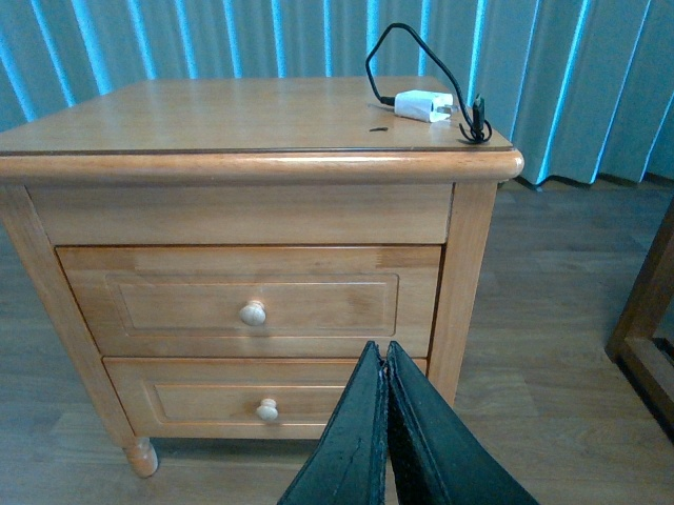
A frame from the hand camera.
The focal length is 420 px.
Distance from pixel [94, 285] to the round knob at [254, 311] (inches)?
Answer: About 7 in.
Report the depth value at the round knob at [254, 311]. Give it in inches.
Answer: About 16 in.
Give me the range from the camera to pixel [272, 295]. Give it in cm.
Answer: About 42 cm.
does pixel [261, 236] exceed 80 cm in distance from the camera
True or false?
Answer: False.
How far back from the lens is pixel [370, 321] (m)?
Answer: About 0.44 m.
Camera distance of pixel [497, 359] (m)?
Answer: About 0.81 m.
